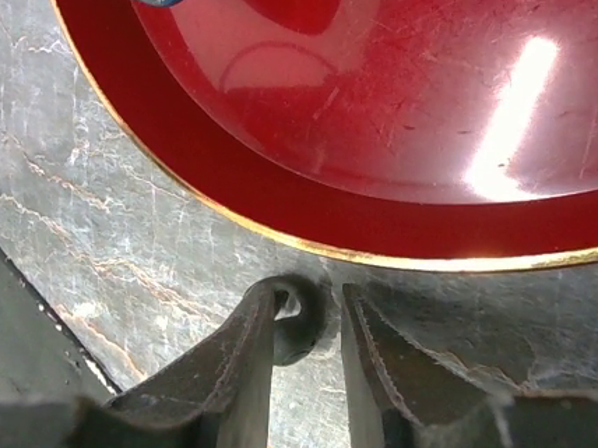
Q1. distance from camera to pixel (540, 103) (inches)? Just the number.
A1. 4.3

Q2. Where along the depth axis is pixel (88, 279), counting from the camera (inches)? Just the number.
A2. 9.9

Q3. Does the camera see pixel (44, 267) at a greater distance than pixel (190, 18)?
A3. Yes

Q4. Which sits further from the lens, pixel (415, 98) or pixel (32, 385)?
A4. pixel (32, 385)

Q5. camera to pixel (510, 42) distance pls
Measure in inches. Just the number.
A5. 4.4

